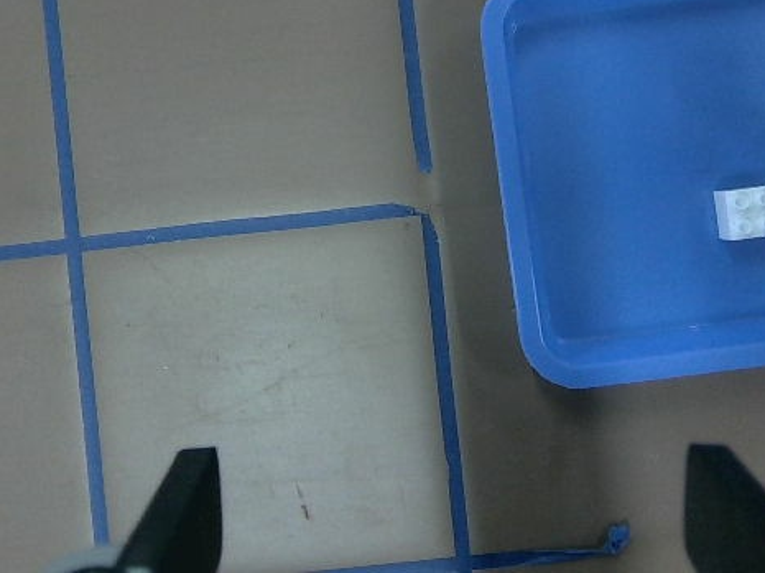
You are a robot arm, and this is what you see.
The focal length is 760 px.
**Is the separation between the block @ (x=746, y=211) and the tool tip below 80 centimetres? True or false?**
true

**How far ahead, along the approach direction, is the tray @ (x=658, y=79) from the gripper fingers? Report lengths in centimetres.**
36.6 centimetres

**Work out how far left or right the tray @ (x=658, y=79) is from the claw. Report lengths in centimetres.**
16.0 centimetres to the right

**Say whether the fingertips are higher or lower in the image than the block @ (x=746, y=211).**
lower

